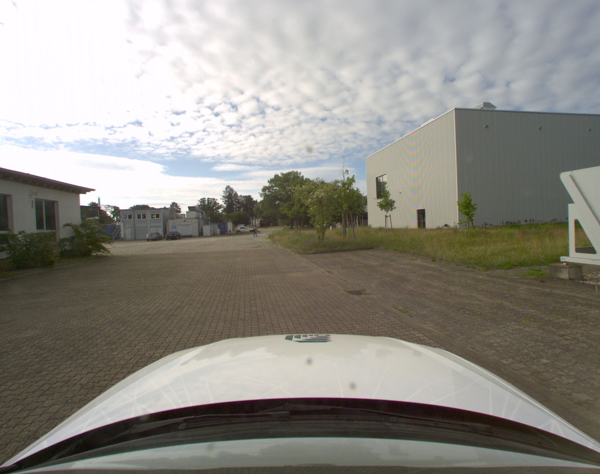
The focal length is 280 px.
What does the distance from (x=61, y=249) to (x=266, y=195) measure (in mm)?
64837

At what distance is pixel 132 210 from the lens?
175ft

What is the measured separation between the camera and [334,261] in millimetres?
11779

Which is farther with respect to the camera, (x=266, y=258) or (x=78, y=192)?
(x=78, y=192)

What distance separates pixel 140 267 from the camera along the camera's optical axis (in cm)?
1213

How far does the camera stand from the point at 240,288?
750 centimetres

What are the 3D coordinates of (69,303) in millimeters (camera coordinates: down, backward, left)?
(1512, -6538, 5285)

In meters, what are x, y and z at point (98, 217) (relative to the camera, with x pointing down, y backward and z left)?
(-4.22, -60.09, 42.94)

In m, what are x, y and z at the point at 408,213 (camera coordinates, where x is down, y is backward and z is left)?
(-3.69, -43.06, -16.90)

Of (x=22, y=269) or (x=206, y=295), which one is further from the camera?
(x=22, y=269)

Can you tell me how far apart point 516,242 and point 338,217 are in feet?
36.6

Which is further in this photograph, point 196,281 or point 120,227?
point 120,227

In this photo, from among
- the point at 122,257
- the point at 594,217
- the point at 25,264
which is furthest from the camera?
the point at 122,257

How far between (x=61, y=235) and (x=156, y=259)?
17.5 feet

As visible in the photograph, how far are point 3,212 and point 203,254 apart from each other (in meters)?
8.66

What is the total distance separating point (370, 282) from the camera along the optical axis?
763 centimetres

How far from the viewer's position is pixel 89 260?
50.0ft

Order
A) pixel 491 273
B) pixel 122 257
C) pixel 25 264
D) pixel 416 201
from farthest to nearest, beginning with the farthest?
pixel 416 201 > pixel 122 257 > pixel 25 264 > pixel 491 273

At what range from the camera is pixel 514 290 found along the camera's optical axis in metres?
5.88

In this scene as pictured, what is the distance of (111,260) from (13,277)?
202 inches

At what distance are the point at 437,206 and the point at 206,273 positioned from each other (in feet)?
113

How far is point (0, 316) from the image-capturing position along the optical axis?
18.8ft

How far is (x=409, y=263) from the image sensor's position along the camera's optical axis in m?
10.4
